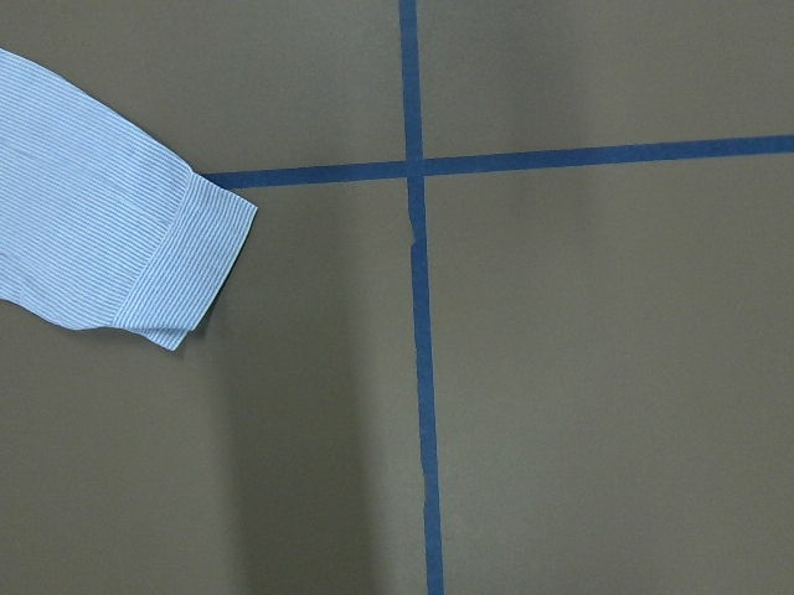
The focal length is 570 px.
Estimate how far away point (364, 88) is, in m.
0.337
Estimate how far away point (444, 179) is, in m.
0.337
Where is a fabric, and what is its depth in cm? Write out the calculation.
Location: (119, 238)
Edge pixels: (33, 312), (133, 125)
Apparent size = sqrt((133 - 33)^2 + (312 - 125)^2) = 212 px
Actual size: about 13.0 cm
Distance from the camera = focal length * actual size / apparent size = 570 * 13.0 / 212 = 35.0 cm
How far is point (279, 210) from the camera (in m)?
0.343
